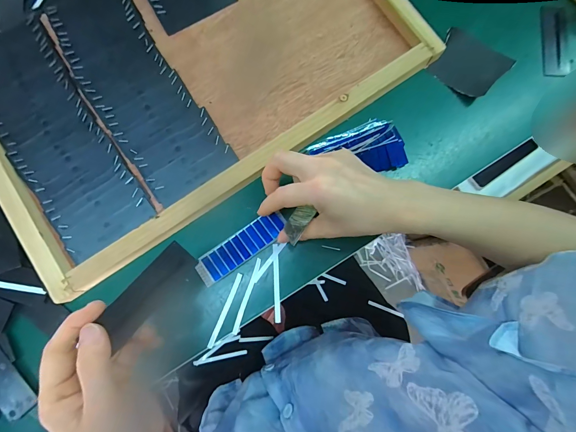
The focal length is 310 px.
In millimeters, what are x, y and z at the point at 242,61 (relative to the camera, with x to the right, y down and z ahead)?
(-52, -177, 351)

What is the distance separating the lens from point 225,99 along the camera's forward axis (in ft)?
1.126

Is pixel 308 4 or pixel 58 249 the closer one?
pixel 58 249

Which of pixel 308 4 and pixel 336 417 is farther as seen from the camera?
pixel 308 4

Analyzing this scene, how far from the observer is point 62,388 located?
0.664ft

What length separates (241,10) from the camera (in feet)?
1.190

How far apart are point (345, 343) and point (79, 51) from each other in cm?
42.7

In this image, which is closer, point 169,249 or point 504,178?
point 169,249

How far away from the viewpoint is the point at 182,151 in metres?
0.327

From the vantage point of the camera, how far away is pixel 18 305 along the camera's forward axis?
0.300m

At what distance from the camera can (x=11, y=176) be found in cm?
31.1

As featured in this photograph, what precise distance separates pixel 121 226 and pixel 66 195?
67 mm

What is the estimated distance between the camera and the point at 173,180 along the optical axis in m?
0.322

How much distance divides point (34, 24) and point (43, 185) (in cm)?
19.2

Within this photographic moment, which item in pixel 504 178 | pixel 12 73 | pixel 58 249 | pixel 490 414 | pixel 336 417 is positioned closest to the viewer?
pixel 490 414

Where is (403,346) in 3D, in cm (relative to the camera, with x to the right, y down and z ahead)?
(9.0, 10.2, 24.1)

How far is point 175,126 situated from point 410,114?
10.41 inches

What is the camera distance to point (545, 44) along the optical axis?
369mm

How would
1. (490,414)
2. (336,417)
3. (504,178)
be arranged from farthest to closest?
1. (504,178)
2. (336,417)
3. (490,414)

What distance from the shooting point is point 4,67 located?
34.0 cm

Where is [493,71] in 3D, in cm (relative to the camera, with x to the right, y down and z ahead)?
(23.3, -16.4, 34.8)

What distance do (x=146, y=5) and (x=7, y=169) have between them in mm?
238

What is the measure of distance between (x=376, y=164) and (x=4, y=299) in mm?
395
